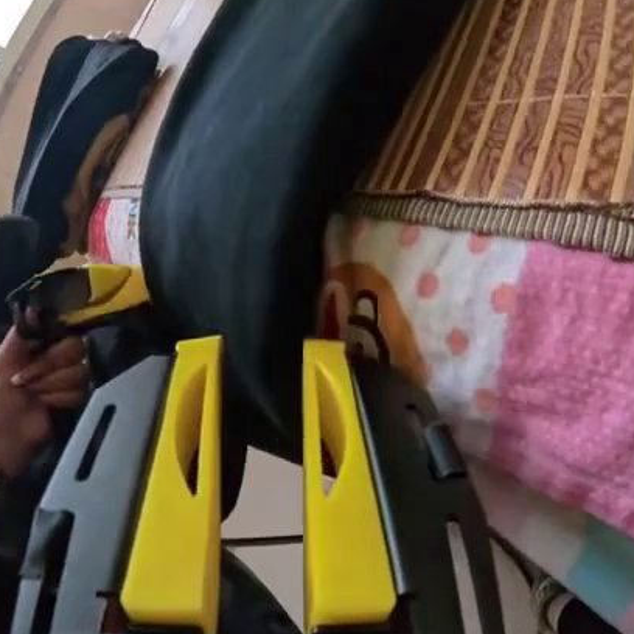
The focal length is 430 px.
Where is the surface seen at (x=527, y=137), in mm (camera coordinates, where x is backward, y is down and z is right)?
(-117, -53, 63)

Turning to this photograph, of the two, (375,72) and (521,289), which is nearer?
(521,289)

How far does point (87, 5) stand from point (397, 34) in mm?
1714

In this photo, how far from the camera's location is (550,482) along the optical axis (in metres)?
0.104

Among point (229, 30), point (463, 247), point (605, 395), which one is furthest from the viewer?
point (229, 30)

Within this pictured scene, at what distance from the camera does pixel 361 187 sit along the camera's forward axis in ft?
0.540

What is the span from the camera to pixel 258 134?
173mm

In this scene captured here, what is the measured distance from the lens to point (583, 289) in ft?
0.311

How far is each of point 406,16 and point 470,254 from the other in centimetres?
10.4

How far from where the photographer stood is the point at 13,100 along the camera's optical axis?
1187 mm

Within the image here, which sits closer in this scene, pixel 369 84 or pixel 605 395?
pixel 605 395

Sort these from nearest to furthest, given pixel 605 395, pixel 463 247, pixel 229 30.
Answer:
pixel 605 395 → pixel 463 247 → pixel 229 30

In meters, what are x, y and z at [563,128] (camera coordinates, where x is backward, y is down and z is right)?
(-0.109, -0.054, 0.071)

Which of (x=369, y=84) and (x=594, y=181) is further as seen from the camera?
(x=369, y=84)

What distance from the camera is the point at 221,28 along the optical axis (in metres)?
0.242

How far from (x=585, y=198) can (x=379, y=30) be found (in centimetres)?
10.2

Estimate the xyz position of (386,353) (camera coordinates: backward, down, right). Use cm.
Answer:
(-15.0, 1.2, 2.4)

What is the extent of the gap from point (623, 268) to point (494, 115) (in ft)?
0.226

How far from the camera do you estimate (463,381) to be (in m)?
0.125

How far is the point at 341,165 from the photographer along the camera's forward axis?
0.162 m

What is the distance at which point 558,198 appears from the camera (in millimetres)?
104

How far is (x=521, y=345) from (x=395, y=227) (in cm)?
6.0
